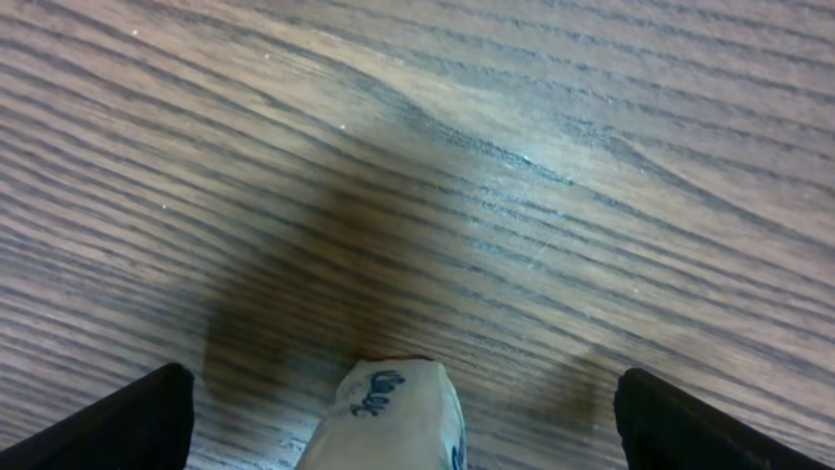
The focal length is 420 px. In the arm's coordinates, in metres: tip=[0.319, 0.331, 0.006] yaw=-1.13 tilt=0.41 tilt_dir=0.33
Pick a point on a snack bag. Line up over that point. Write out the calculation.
Snack bag: at (393, 423)
Going straight down, the gripper lands at: (413, 388)
Gap right in the picture ~ -0.004 m
Gap up in the picture ~ -0.001 m
Picture right, in the arm's axes = (cos(yaw), sin(yaw)) = (cos(-1.13), sin(-1.13)) = (0.427, -0.904)
Picture up, in the arm's axes = (-sin(yaw), cos(yaw)) = (0.904, 0.427)
Move = gap right * picture right + gap up * picture up = -0.004 * (0.427, -0.904) + (-0.001) * (0.904, 0.427) = (-0.003, 0.003) m
Target = tip + move = (0.319, 0.331) + (-0.003, 0.003) = (0.316, 0.334) m
Distance to move = sqrt((-0.003)**2 + 0.003**2) = 0.004 m
Lined up to begin with (within 0.02 m)? 0.004 < 0.02, so yes
